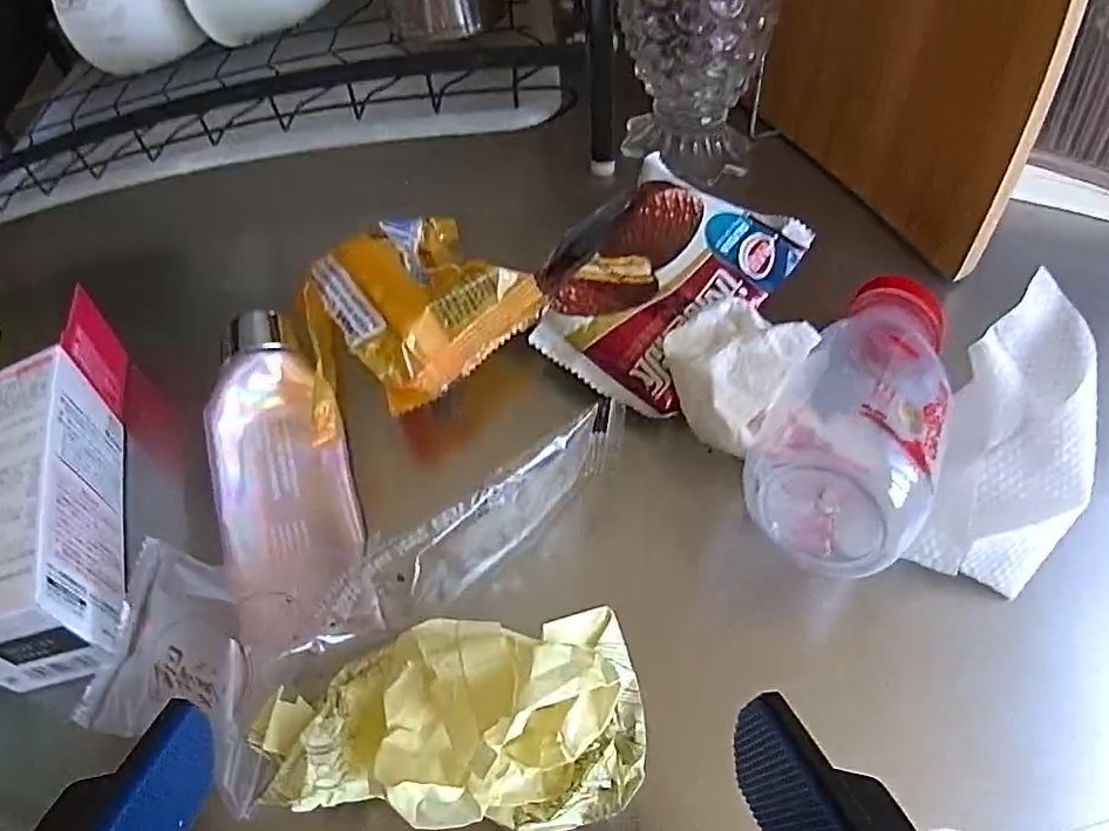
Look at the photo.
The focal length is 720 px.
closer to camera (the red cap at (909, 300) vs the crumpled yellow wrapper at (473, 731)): crumpled yellow wrapper
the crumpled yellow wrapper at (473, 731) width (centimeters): 5.3
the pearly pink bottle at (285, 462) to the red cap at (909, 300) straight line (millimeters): 238
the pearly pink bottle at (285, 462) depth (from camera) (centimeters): 25.3
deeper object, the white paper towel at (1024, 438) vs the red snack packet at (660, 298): red snack packet
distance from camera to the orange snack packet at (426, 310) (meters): 0.239
